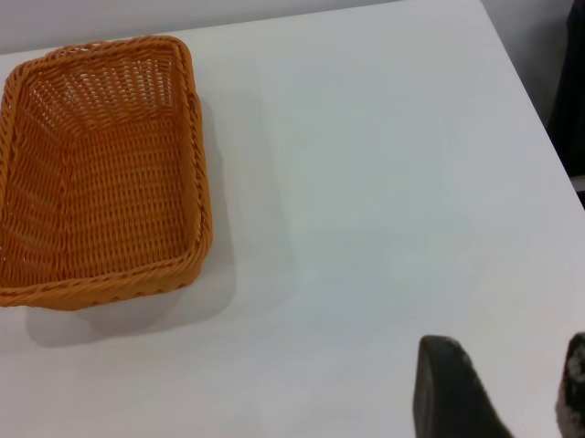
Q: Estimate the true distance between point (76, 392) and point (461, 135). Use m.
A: ~0.457 m
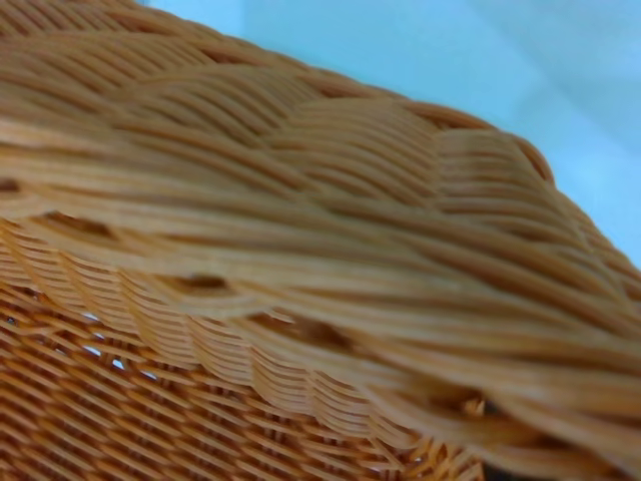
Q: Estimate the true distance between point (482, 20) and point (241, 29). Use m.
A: ~0.187 m
